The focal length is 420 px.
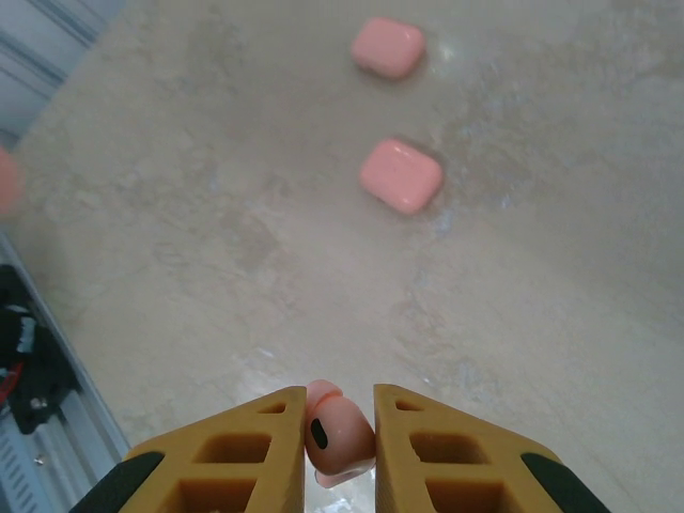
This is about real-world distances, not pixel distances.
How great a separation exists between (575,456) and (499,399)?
0.158ft

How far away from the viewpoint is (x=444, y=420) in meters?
0.074

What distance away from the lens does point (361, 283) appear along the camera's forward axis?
31.4cm

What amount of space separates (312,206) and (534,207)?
168mm

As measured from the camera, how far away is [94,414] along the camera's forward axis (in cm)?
37.9

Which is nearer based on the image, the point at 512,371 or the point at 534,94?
the point at 512,371

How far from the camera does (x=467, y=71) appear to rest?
329 mm

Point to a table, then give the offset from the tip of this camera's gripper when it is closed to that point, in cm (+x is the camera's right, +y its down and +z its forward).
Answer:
[246, 224], offset (-8.3, -5.9, 27.8)

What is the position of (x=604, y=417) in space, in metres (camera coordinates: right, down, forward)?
(0.149, 0.092, 0.235)

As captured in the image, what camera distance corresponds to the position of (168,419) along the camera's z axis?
0.347 meters

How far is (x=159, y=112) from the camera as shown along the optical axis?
18.17 inches

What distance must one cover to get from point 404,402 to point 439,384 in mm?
206

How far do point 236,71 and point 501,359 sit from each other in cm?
37.0

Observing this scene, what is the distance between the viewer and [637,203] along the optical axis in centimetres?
25.8

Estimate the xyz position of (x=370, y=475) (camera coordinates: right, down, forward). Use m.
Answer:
(0.020, 0.145, 0.274)

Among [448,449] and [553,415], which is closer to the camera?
[448,449]

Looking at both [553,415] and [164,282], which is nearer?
[553,415]

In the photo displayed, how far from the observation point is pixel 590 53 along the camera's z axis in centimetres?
29.5
